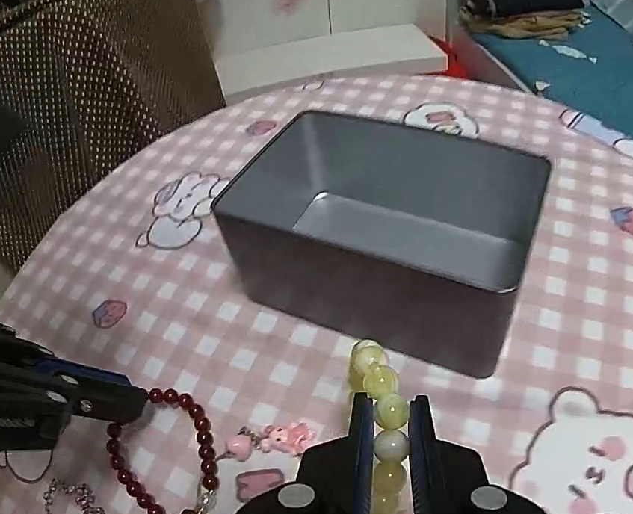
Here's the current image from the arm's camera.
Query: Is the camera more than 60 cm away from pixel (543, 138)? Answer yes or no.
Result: no
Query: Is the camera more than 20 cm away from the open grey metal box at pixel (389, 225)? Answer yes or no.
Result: yes
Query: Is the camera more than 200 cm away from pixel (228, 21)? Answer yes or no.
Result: no
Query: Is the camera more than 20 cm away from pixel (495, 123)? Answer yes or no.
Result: yes
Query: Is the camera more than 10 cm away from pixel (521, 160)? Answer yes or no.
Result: yes
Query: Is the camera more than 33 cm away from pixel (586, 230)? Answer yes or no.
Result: no
